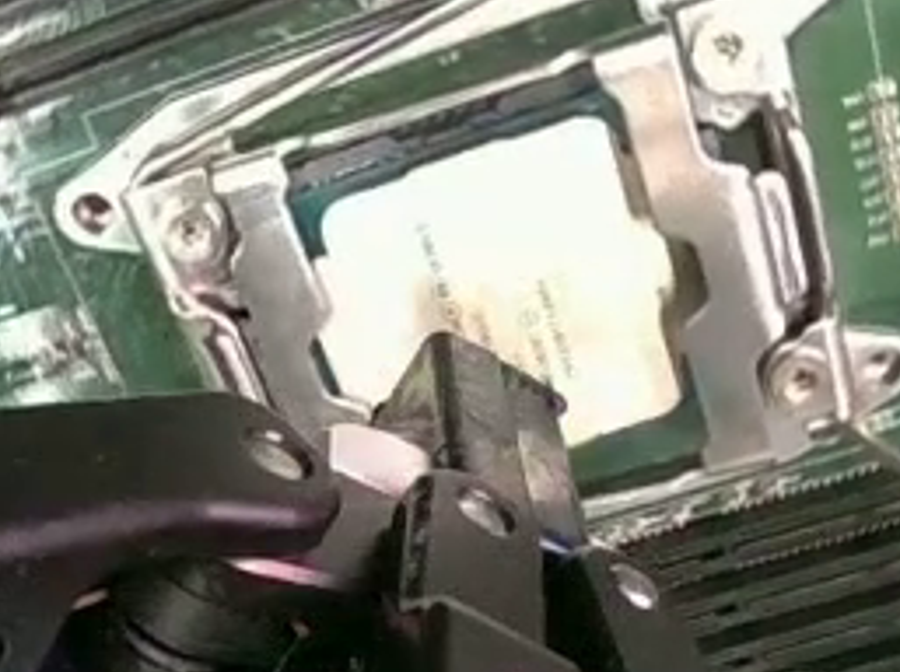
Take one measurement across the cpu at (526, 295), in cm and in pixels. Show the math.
Real span ≈ 4.7 cm
Endpoints: (330, 361), (669, 248)
Apparent span = √((669 - 330)² + (361 - 248)²) = 357 px
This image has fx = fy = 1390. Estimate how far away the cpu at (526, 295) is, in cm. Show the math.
Distance = focal length · real span / apparent span = 1390 · 4.7 / 357 = 18.3 cm
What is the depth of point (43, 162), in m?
0.180
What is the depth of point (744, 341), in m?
0.179
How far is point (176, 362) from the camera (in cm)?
19.4
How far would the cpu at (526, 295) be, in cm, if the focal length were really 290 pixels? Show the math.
Distance = focal length · real span / apparent span = 290 · 4.7 / 357 = 3.8 cm
